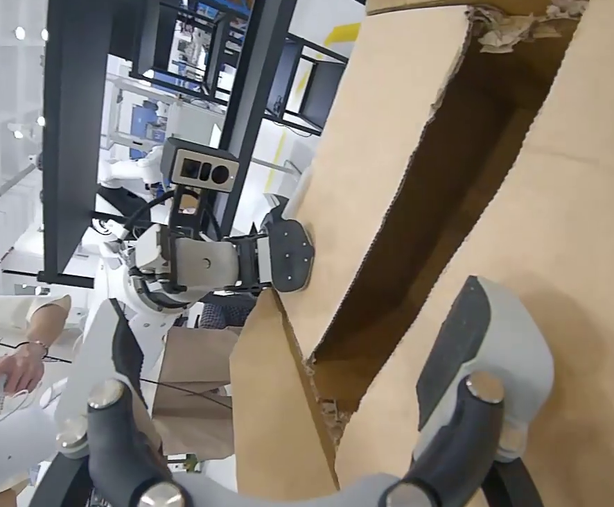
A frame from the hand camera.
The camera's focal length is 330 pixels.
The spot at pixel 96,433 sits 7 cm from the camera.
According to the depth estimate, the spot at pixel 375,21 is 22 cm from the camera.
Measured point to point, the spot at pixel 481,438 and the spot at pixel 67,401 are 9 cm apart.
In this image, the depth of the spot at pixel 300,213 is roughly 29 cm.
